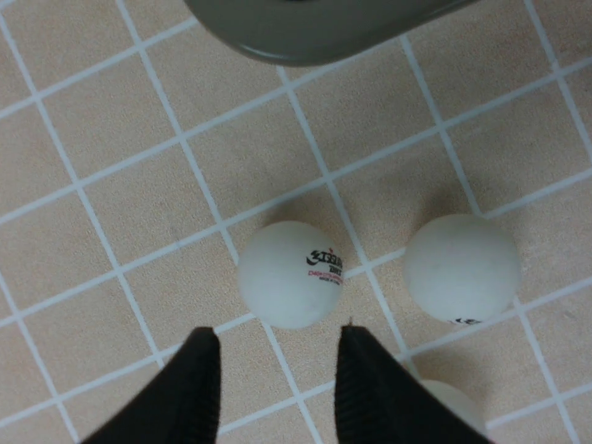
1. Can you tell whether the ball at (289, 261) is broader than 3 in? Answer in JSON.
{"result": false}
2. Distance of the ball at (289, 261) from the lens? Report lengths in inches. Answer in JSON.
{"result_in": 8}
